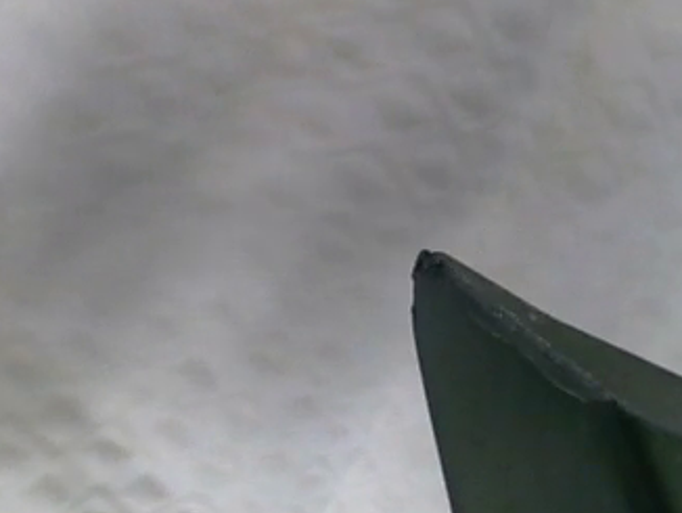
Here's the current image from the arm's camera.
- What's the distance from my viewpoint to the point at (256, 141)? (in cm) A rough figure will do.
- 17 centimetres
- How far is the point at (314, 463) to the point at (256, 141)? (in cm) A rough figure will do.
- 8 centimetres
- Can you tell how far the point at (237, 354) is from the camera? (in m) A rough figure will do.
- 0.18 metres
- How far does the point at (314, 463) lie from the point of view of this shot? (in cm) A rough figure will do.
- 20 centimetres
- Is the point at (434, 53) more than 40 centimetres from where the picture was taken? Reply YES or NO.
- NO
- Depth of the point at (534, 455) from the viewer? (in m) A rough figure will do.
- 0.10 metres
